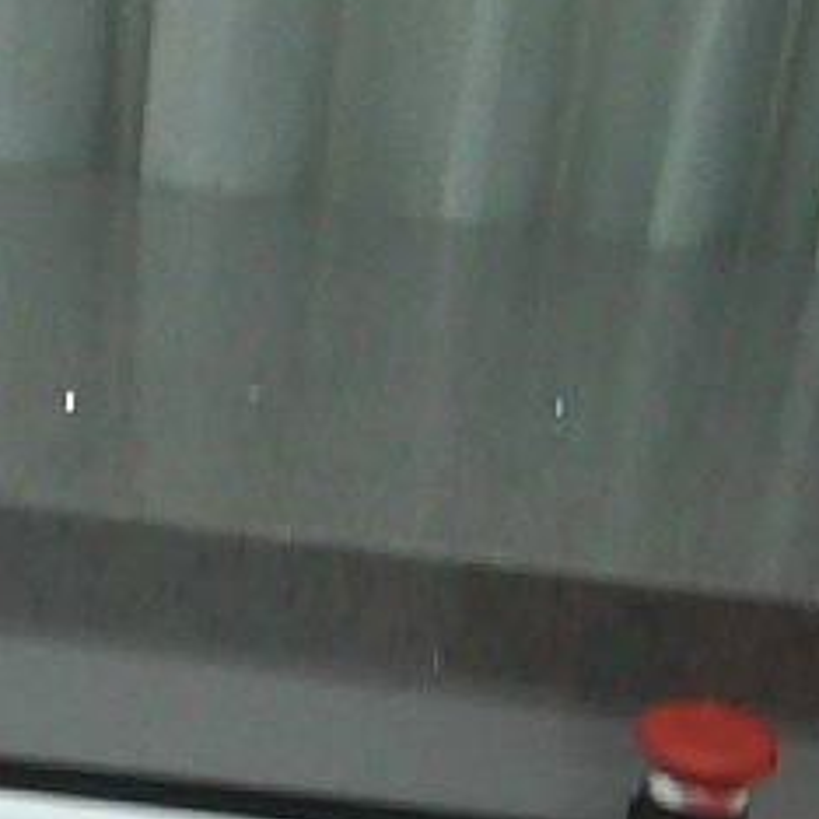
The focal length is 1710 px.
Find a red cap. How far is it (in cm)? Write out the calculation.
Pixel: (719, 747)
Edges: (642, 745), (775, 745)
Apparent span = 775 − 642 = 133 px
Physical span ≈ 3.6 cm
Depth = focal length × physical span ÷ apparent span = 1710 × 3.6 ÷ 133 = 46.3 cm
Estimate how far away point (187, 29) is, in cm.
108.2
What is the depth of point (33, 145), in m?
1.129
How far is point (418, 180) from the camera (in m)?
1.127
